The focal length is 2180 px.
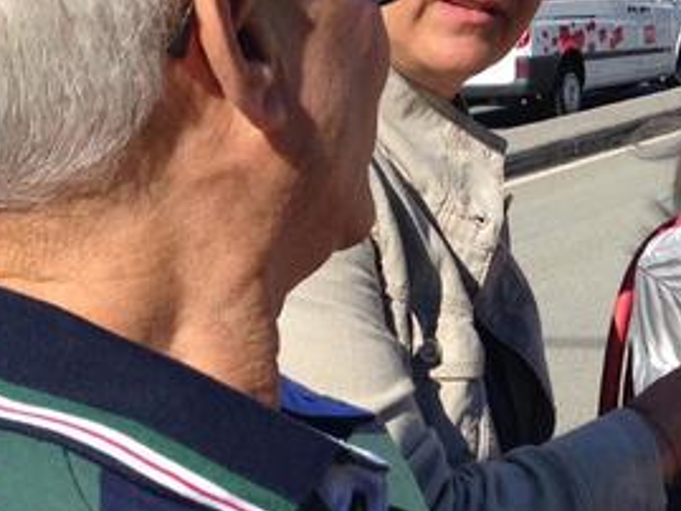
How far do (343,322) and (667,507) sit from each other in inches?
19.2

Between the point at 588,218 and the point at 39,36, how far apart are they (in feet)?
44.0

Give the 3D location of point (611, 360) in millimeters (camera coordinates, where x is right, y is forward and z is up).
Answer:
(318, 2556, -124)

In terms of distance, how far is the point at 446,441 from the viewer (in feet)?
6.75

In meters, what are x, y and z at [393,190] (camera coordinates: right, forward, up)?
(0.05, 2.13, 0.06)

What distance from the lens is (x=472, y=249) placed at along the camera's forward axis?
2.21 meters

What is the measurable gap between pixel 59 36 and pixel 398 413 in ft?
2.24

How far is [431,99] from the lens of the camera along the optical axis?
234 cm

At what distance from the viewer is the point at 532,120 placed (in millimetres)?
24070

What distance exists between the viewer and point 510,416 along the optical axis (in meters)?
2.34

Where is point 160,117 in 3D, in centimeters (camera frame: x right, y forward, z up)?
(-11, 137, 8)

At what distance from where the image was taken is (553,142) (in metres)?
18.7

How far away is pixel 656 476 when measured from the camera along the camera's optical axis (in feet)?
6.86

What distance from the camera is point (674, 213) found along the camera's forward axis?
3041 mm

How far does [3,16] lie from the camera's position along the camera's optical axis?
1.32 meters

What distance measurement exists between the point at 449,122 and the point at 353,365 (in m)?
0.46

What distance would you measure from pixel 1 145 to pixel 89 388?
0.16 metres

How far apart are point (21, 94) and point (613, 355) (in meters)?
1.33
